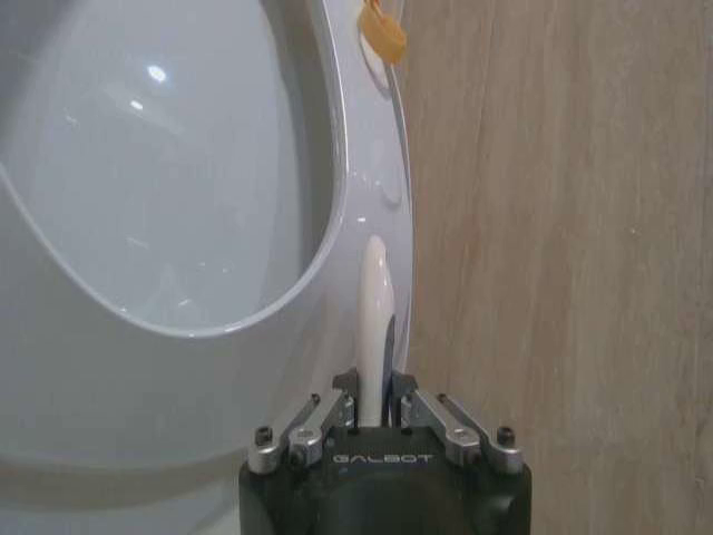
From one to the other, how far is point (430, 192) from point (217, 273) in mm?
539

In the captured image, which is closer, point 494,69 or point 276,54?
point 276,54

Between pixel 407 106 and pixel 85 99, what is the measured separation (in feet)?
2.300

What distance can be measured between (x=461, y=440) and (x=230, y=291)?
0.710 ft

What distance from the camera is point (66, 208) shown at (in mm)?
226

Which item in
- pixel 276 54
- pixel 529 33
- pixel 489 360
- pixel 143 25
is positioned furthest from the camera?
pixel 529 33

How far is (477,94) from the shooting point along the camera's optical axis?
0.711 metres

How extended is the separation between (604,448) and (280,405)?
1.431 ft

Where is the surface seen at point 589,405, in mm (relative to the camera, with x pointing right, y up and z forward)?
(305, -133, 479)

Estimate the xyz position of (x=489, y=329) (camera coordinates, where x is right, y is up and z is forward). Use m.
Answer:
(0.212, -0.072, 0.598)

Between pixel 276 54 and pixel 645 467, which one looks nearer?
pixel 276 54

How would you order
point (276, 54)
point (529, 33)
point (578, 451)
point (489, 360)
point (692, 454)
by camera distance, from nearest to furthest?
1. point (276, 54)
2. point (692, 454)
3. point (578, 451)
4. point (489, 360)
5. point (529, 33)

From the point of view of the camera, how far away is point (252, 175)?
315 mm

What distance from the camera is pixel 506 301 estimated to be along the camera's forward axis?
587mm

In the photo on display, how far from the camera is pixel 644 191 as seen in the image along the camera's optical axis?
48.5 centimetres

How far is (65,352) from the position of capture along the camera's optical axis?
6.42 inches

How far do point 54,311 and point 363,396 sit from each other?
144mm

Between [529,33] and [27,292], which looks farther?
[529,33]

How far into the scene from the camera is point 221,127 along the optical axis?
0.304 meters

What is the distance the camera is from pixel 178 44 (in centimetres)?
29.4

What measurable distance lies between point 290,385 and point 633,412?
17.37 inches

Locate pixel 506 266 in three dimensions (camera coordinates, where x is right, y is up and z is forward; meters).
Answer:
(0.240, 0.005, 0.599)

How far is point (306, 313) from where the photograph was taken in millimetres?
246
